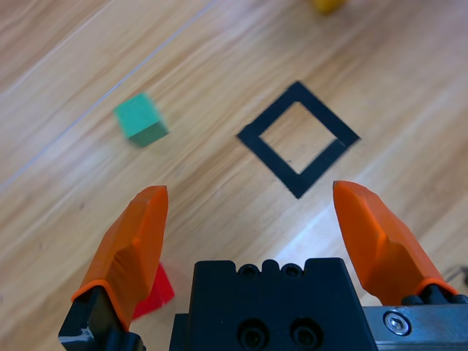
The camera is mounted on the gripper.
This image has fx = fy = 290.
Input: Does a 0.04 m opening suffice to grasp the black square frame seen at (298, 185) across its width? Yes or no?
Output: No.
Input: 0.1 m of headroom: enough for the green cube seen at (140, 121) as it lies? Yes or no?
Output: Yes.
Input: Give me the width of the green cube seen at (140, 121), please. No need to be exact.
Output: Probably around 0.04 m.
